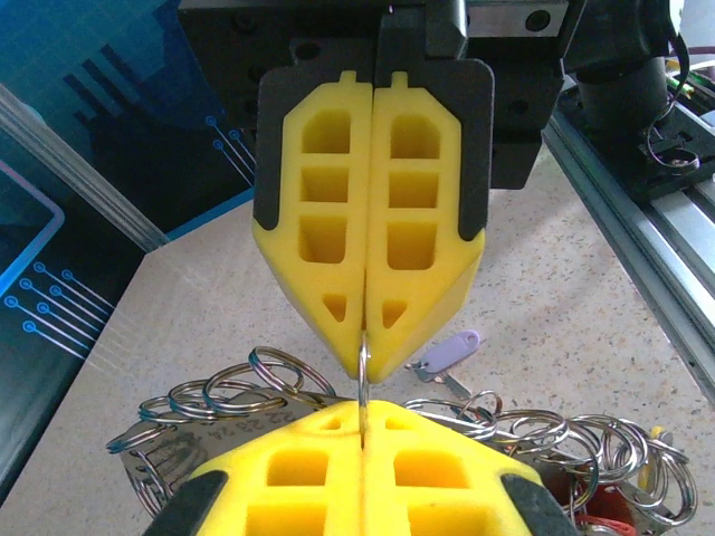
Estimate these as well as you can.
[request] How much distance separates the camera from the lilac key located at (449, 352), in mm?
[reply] About 332 mm from the camera.
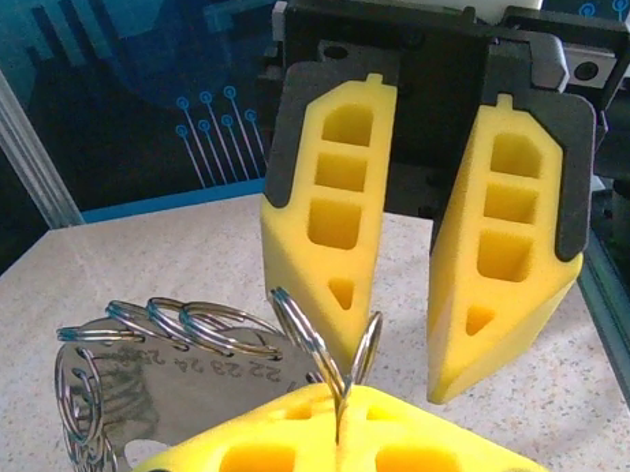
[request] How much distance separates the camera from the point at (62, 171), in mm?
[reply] About 851 mm from the camera.
